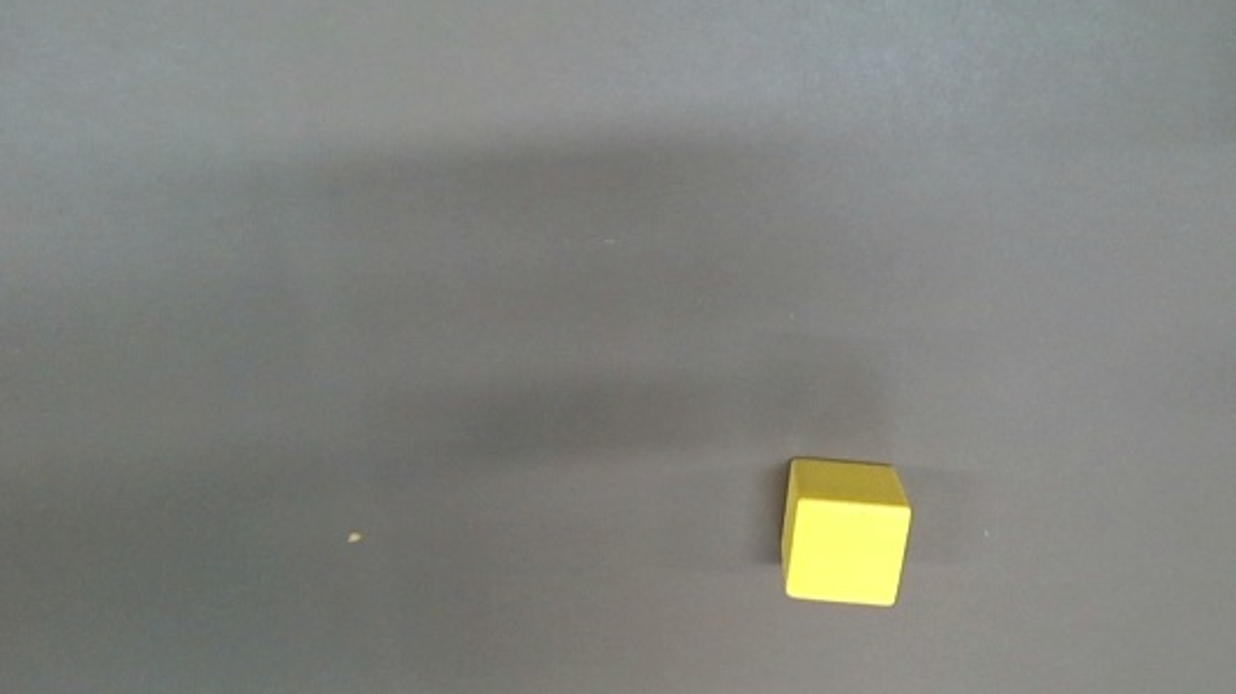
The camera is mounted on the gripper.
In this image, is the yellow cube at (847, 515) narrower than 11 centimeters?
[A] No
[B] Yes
B
